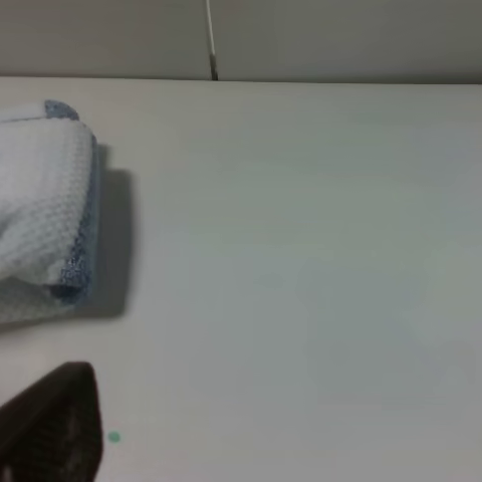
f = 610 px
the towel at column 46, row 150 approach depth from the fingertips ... 0.368 metres
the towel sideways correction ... left by 0.199 metres
